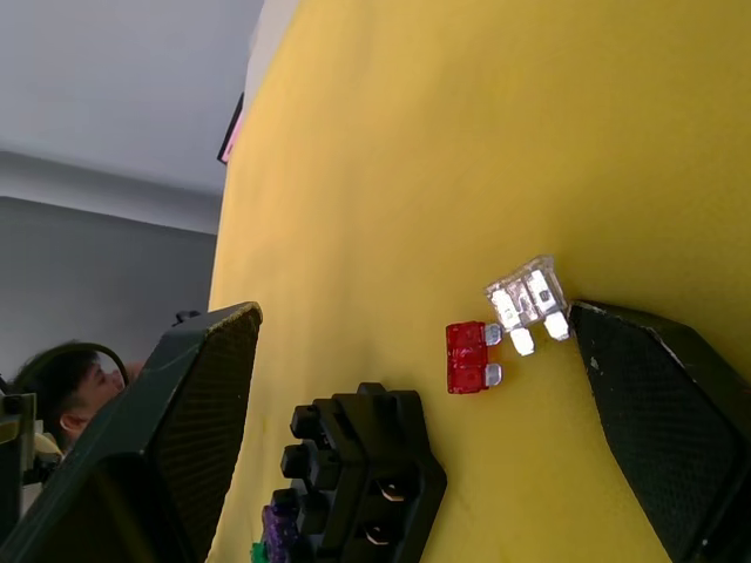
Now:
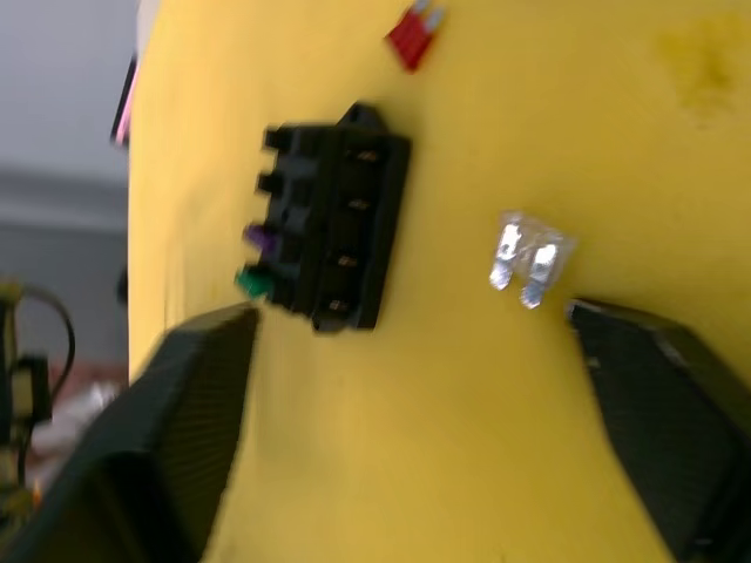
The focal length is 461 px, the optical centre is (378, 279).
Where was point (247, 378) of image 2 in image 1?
on the gripper
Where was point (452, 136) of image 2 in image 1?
[513, 439]
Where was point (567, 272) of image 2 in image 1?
moved
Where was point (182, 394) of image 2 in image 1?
on the gripper
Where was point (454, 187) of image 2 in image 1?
[506, 505]
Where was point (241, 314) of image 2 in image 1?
on the gripper
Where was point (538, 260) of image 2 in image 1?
moved
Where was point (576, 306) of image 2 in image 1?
on the gripper
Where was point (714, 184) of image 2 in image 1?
out of view
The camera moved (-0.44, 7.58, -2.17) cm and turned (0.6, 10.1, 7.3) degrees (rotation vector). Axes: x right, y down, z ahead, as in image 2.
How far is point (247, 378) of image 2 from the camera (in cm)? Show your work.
Same point in image 1: it moves with the camera, so can't triangulate
Depth ~ 9.3 cm
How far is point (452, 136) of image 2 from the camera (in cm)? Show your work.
Same point in image 1: (513, 439)
Lens distortion: small
With the camera's turn undone = (513, 439) rotated by (-0.6, -10.1, -7.3) degrees = (447, 425)
Parallax in y = 425 - 136 = 289 px
Pixels from centre = 425 - 279 = 146 px
Depth = (focal length * move down - pixels from centre * move ahead) / parallax = (461 * 7.58 - 146 * (-2.17)) / 289 = (3494.38 - (-316.82)) / 289 = 3811.2 / 289 = 13.2 cm
